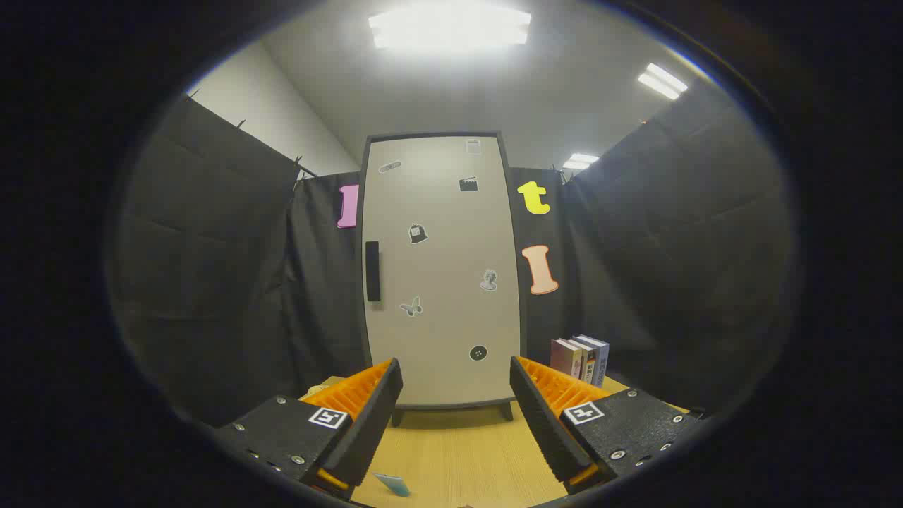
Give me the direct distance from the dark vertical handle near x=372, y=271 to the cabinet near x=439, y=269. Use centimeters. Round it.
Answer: 15 cm.
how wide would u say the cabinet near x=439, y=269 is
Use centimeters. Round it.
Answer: 35 cm.
